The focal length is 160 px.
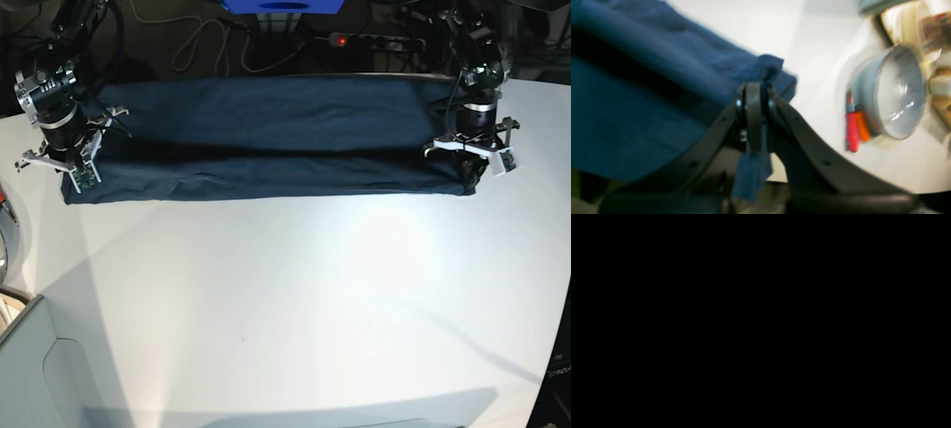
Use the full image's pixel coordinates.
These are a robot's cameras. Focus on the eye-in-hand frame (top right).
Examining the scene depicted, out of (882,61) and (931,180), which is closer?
(882,61)

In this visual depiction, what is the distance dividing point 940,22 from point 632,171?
2.133ft

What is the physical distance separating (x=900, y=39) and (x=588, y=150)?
0.580m

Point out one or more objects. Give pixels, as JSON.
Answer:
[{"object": "blurred clear round container", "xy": [891, 92]}]

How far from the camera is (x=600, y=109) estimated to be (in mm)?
153

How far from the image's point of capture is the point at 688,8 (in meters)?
0.187

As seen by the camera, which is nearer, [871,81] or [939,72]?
[871,81]

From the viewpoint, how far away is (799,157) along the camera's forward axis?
2.67 inches

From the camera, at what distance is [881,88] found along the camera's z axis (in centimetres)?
36.5

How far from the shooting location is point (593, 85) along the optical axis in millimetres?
150

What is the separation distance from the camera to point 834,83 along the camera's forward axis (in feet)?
1.012

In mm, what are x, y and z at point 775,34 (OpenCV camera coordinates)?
(21, -108, 242)

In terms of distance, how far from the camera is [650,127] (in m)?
0.171

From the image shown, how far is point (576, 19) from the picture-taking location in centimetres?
13.5

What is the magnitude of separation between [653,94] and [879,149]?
48.0 cm

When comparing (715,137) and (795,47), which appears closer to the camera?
(715,137)

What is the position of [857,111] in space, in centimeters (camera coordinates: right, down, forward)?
(19.8, 0.9, 33.5)

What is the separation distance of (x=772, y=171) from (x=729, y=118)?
19.1cm
